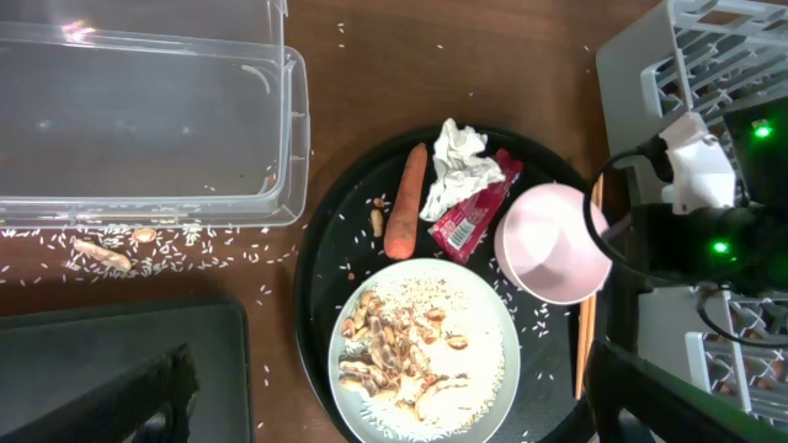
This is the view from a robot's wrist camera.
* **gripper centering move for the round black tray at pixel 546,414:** Right 0.156 meters / down 0.286 meters
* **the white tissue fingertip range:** 0.337 meters
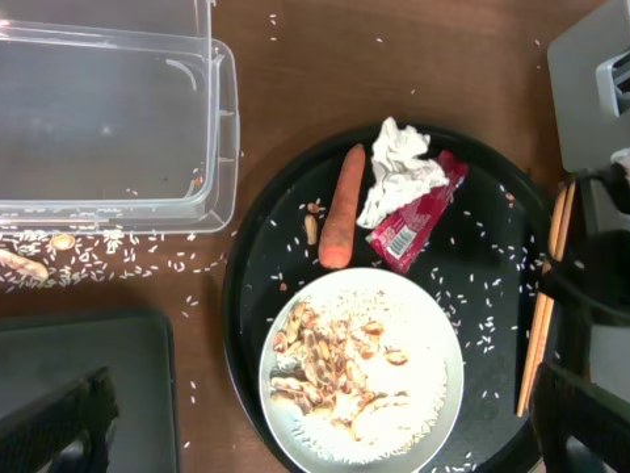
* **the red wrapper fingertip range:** 0.329 meters
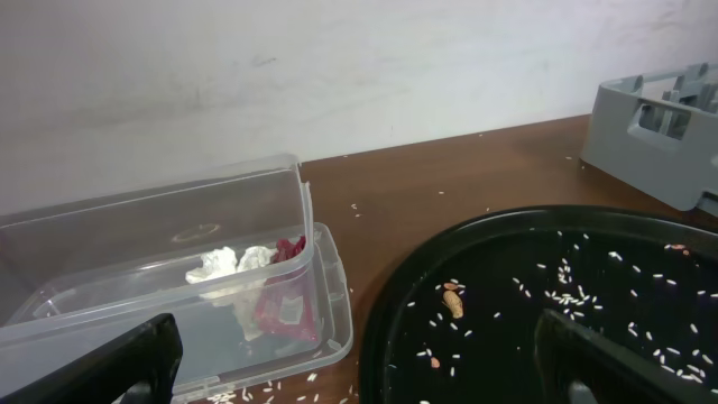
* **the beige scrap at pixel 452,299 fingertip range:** 0.235 meters
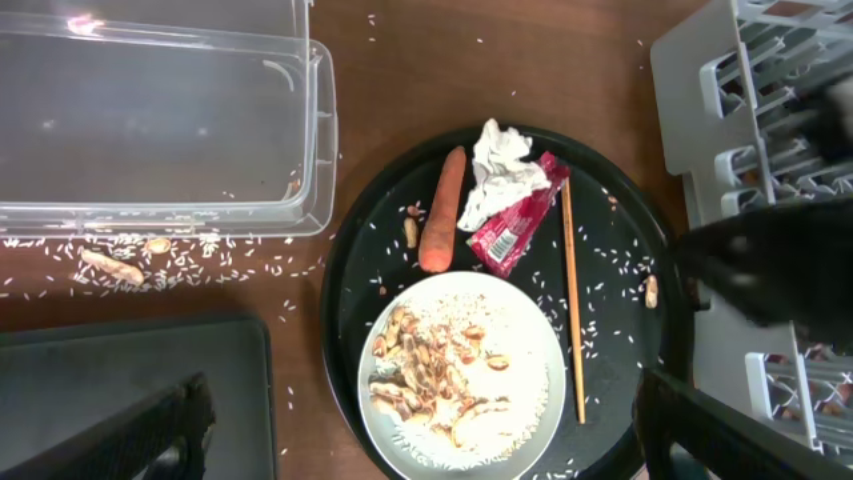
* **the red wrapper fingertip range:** 0.329 meters
